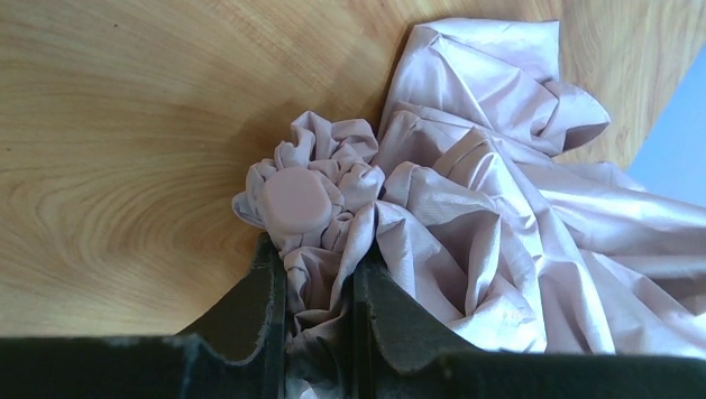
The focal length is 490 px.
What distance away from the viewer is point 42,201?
109mm

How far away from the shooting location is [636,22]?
1.344ft

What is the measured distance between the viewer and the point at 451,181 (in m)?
0.156

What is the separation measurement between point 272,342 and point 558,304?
119 mm

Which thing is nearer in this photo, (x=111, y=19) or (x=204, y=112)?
(x=111, y=19)

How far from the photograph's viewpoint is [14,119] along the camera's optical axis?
0.097 metres

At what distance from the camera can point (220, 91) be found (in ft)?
0.435

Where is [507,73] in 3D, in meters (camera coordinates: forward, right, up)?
(0.205, 0.065, 0.053)

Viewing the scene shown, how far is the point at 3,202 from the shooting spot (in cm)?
10.3

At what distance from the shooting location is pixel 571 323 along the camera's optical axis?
0.163m

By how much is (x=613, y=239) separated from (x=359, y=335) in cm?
14.5

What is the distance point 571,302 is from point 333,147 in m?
0.095

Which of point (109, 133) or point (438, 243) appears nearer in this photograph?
point (109, 133)

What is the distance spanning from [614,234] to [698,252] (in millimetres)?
35

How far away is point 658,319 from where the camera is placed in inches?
7.12

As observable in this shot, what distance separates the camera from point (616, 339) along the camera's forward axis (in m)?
0.173

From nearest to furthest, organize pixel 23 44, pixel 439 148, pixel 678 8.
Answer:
pixel 23 44 → pixel 439 148 → pixel 678 8

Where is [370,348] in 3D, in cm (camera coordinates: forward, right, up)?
(7.2, 0.3, -2.2)

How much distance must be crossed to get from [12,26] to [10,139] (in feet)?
0.077

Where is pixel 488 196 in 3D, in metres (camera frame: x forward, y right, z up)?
(0.152, 0.042, 0.001)

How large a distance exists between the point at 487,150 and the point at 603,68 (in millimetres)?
305

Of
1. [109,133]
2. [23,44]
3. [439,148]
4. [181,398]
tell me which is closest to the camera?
[181,398]

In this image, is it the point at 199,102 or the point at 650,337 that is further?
the point at 650,337
